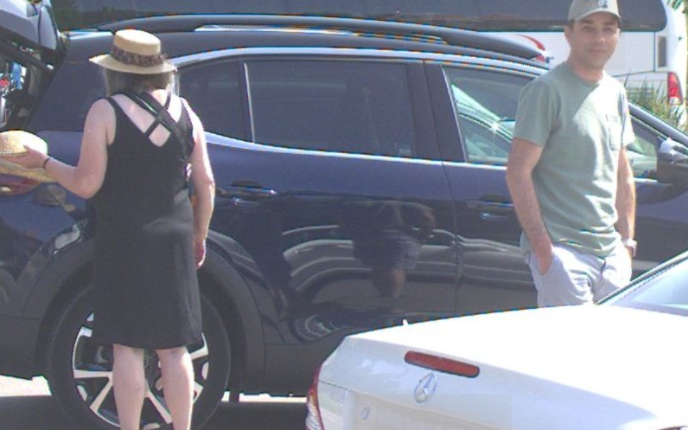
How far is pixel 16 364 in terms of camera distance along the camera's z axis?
446 inches

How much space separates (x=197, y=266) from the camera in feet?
34.7

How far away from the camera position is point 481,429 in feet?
19.0

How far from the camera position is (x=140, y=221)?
10.5m

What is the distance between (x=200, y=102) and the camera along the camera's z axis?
1066 cm

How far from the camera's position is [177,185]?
10532mm

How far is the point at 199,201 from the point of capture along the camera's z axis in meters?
10.6

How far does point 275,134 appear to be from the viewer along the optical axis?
11.5 metres

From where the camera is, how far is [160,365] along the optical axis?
34.8ft
